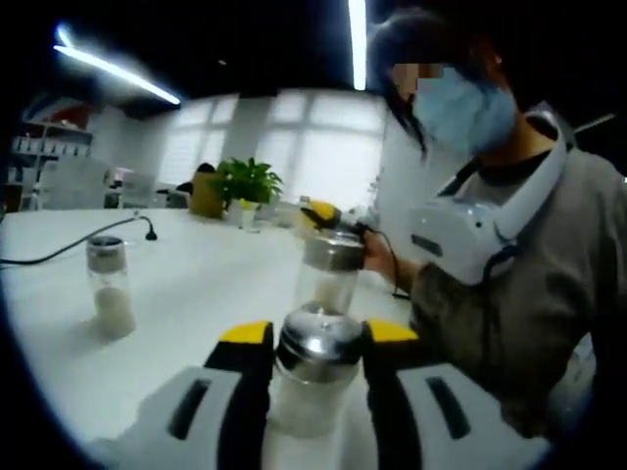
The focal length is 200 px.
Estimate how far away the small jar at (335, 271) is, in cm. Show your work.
Physical span ≈ 5.1 cm
Edge pixels: (302, 264), (356, 276)
Span in pixels = √((356 − 302)² + (276 − 264)²) = 55 px
Depth = focal length × physical span / span in pixels = 200 × 5.1 / 55 = 18.5 cm
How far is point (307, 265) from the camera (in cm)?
18.1
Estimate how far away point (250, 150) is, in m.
2.793
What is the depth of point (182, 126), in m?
2.997
